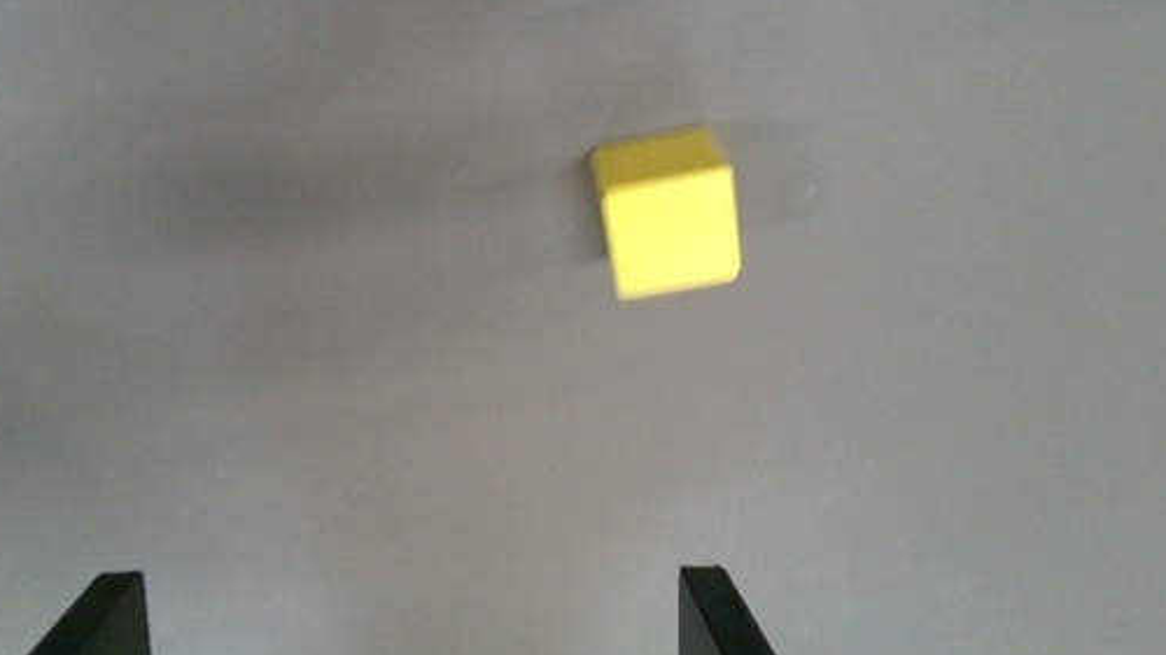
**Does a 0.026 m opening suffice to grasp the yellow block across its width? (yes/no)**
no

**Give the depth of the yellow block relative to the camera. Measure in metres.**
0.36

